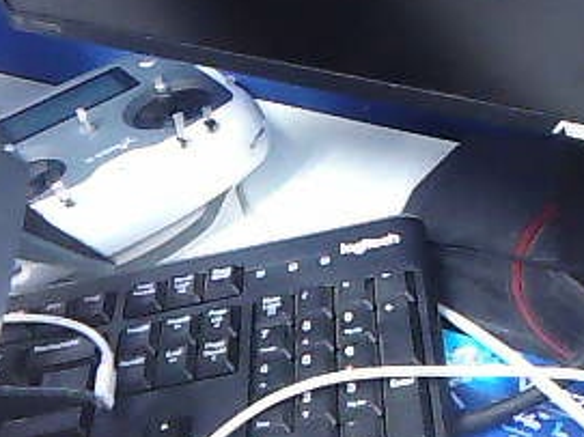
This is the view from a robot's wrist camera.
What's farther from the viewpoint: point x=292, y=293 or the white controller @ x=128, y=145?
The white controller @ x=128, y=145.
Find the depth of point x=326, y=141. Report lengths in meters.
0.608 meters.
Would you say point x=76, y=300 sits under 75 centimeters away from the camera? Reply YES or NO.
YES.
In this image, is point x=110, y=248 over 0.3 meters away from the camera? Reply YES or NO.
YES.
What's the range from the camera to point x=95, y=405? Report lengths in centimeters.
45.7 centimeters.
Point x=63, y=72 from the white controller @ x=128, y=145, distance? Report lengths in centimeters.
26.4 centimeters.
